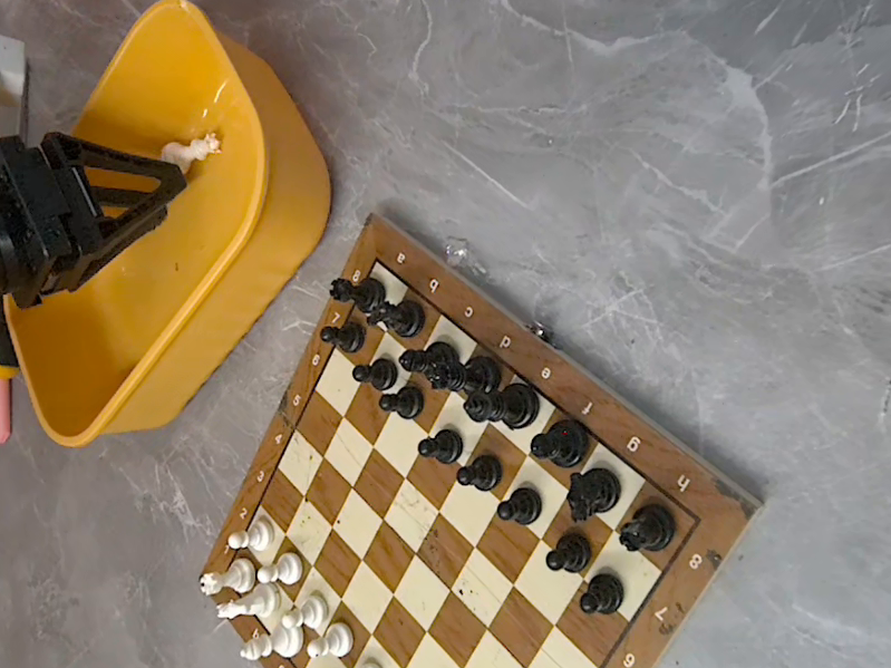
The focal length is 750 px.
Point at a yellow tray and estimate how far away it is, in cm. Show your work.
Location: (183, 364)
Edge pixels: (47, 434), (267, 64)
Span in the image = √((267 - 47)² + (434 - 64)²) = 430 px
Physical span ≈ 25.2 cm
Distance = focal length × physical span / span in the image = 750 × 25.2 / 430 = 44.0 cm
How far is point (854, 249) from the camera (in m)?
0.29
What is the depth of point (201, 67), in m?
0.45
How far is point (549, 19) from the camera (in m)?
0.37
